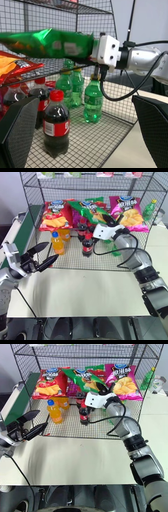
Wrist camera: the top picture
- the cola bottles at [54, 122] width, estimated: 5.7 cm
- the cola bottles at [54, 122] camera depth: 30.2 cm
